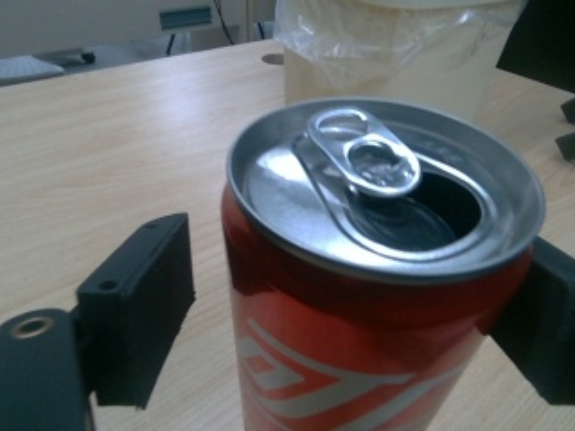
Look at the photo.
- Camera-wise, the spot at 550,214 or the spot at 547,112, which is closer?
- Between the spot at 550,214 and the spot at 547,112, the one that comes first in depth is the spot at 550,214.
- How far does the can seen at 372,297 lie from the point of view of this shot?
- Along the camera's viewing axis, the can seen at 372,297 is 2.3 inches out.
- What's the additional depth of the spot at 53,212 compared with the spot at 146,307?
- The additional distance from the camera to the spot at 53,212, beyond the spot at 146,307, is 8.1 inches.
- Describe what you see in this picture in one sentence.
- An opened red soda can with a silver top stands on a light wooden table between black gripper fingers, with a cream-colored bin lined with a clear plastic bag behind it.
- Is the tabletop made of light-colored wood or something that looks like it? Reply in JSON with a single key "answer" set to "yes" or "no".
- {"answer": "yes"}
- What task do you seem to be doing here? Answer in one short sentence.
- I seem to be picking up a soda can, perhaps to throw it away.
